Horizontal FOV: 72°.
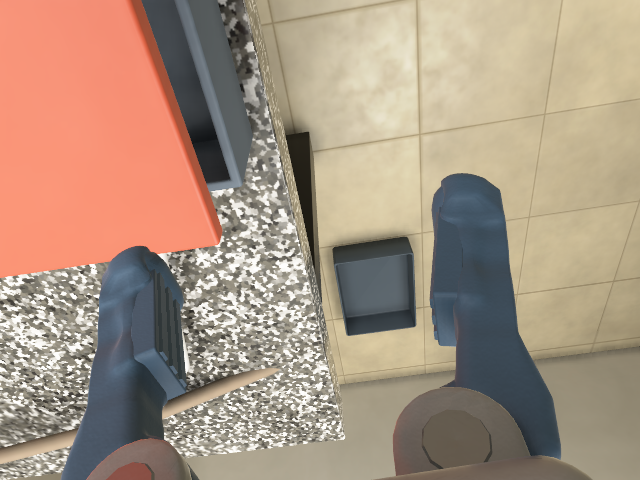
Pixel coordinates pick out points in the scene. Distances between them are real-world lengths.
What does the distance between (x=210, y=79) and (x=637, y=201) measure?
1.366 metres

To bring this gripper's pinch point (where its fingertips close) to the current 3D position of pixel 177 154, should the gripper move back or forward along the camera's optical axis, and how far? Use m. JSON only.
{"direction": "forward", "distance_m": 0.043}

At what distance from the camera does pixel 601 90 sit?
3.357 feet

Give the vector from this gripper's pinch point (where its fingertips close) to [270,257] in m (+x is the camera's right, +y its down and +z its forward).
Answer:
(-0.035, 0.014, 0.242)

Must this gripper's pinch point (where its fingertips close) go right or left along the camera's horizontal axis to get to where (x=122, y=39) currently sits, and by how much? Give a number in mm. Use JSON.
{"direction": "left", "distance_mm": 58}

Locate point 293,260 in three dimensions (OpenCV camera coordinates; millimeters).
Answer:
(-22, 17, 367)

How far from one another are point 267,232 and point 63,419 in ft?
1.147

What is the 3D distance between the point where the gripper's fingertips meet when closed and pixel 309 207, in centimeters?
65.8

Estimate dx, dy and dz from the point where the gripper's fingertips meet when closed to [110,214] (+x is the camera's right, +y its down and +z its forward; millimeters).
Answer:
(-80, -11, 57)

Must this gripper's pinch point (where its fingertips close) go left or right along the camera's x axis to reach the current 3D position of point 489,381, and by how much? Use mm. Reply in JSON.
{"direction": "right", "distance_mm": 32}

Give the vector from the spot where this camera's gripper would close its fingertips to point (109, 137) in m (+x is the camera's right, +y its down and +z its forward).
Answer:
(-0.071, -0.038, 0.038)

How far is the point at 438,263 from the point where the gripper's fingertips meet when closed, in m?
0.044

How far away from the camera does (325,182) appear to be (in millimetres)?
1140

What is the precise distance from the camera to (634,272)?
136.8cm

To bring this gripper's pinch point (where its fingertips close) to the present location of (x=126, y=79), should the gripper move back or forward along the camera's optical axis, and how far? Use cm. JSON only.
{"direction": "forward", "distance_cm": 2.6}

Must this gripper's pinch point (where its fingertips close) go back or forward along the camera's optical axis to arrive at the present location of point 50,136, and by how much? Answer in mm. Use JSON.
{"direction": "forward", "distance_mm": 37}

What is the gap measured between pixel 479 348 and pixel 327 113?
3.309 ft

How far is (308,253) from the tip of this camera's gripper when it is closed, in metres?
0.290

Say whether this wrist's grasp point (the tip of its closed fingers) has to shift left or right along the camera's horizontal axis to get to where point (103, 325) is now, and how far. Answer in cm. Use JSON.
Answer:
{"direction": "left", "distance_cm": 4.5}

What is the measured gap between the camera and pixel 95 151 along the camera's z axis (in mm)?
164
